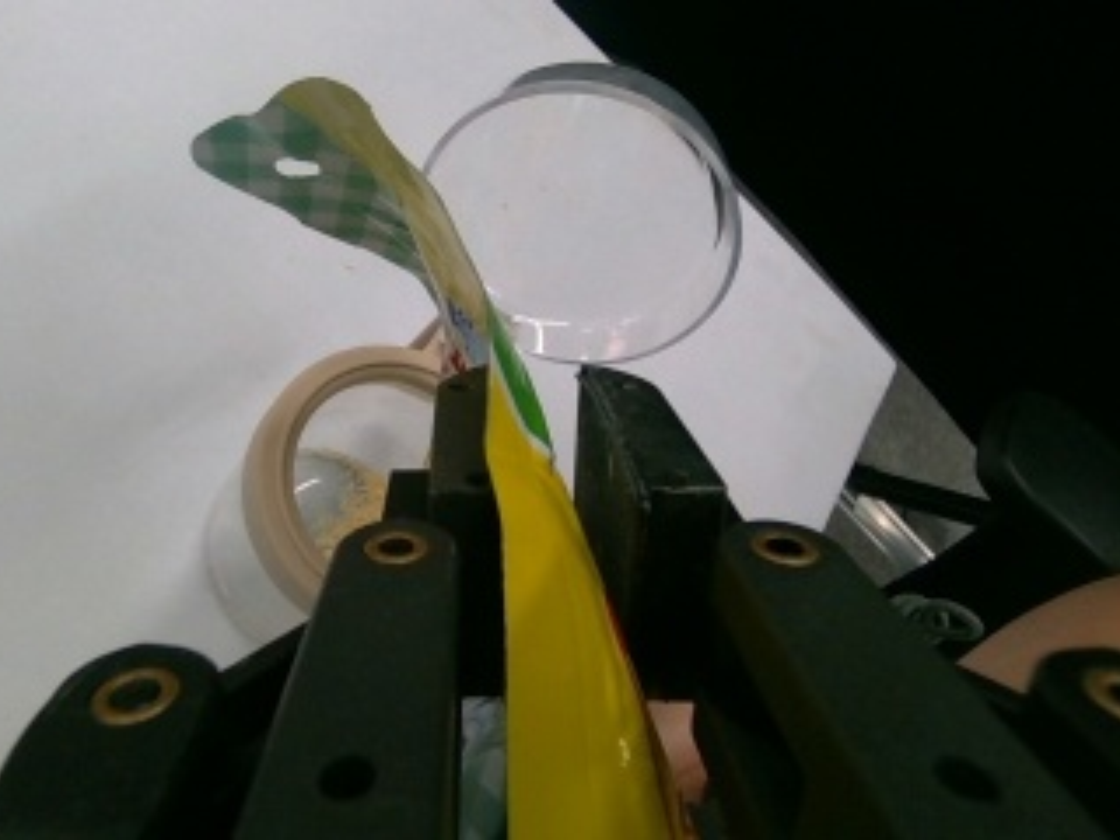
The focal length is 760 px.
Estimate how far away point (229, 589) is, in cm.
26.3
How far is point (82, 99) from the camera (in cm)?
30.1
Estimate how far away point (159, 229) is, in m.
0.297
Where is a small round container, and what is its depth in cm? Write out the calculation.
Location: (582, 180)
Edges: (528, 74), (667, 344)
Span in pixels = √((667 - 528)² + (344 - 74)²) = 304 px
Real span ≈ 7.5 cm
Depth = focal length × real span / span in pixels = 760 × 7.5 / 304 = 18.8 cm
